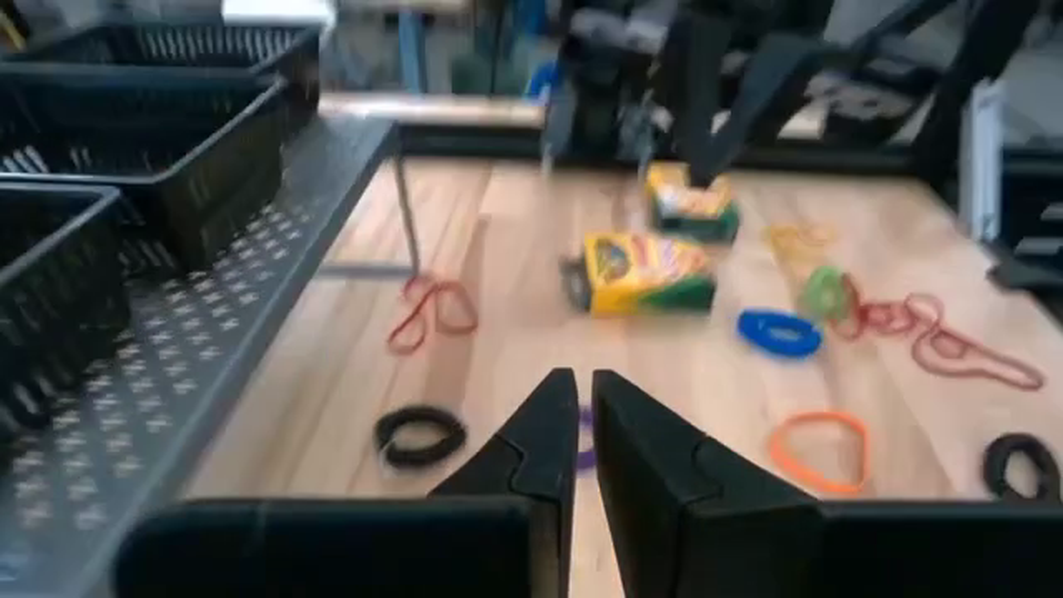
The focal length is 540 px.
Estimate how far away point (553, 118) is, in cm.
62.0
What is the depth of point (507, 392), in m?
0.366
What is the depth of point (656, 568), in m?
0.068
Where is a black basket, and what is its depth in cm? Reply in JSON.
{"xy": [63, 304], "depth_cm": 17.4}
